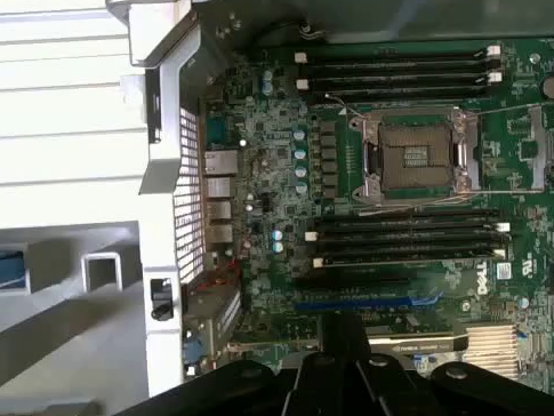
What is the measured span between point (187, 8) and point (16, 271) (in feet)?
0.81

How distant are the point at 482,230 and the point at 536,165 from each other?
7.1cm

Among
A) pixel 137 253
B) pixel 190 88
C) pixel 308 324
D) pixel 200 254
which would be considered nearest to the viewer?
pixel 190 88

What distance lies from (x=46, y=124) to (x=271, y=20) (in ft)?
0.72

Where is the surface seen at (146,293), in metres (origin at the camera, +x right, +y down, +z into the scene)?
(-0.060, 0.040, 0.215)

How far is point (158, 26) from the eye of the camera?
0.21 m

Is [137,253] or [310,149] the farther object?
[137,253]

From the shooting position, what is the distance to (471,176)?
1.119ft

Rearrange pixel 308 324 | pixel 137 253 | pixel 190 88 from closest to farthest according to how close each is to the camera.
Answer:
pixel 190 88 < pixel 308 324 < pixel 137 253

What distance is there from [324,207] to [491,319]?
0.16 metres

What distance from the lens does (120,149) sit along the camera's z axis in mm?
383

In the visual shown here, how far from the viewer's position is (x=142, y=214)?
212 mm

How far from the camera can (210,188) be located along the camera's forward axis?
33.4cm

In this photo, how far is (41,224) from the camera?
39.1cm

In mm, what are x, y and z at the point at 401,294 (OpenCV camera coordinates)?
(100, 69, 357)

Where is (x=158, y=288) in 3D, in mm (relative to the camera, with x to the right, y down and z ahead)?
(-55, 37, 215)

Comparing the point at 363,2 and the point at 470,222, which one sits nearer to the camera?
the point at 363,2

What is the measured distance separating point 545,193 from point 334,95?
7.38 inches

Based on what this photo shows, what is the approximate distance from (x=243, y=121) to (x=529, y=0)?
216 millimetres

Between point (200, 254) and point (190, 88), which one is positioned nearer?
point (190, 88)

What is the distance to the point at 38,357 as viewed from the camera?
32.9 cm

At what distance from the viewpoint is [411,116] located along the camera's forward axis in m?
0.35

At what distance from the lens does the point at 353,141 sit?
0.35m
